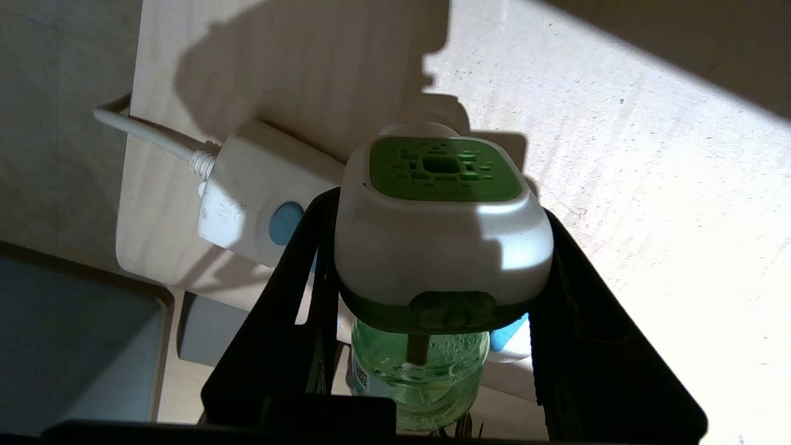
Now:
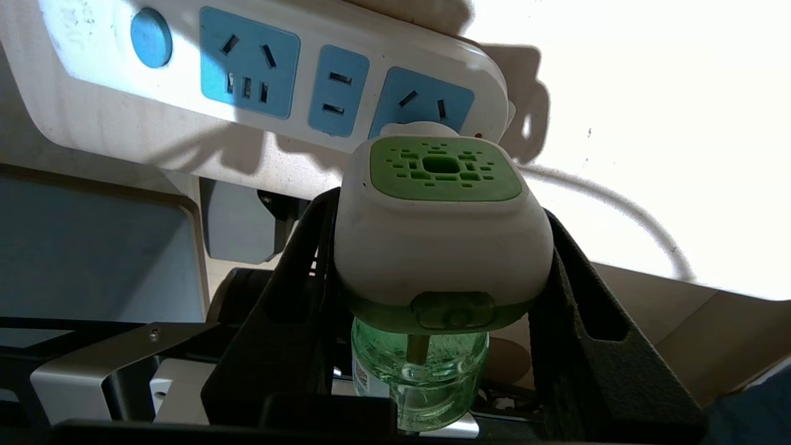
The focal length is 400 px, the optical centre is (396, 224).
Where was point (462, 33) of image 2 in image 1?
hidden
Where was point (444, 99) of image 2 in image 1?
hidden
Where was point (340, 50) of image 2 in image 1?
hidden
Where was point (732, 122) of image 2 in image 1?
[734, 311]
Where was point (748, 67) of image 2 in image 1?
[744, 271]
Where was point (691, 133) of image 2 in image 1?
[701, 316]
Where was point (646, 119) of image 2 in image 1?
[664, 301]
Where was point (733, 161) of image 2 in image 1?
[736, 343]
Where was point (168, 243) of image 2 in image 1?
[134, 337]
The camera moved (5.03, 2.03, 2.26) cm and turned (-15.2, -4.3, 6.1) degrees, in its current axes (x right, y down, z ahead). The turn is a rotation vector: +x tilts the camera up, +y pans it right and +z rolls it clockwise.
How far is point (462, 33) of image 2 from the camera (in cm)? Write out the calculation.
Match in image 1: hidden, so can't triangulate
Estimated depth ≈ 18.0 cm
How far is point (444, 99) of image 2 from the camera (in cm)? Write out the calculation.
Match in image 1: hidden, so can't triangulate
Estimated depth ≈ 17.4 cm
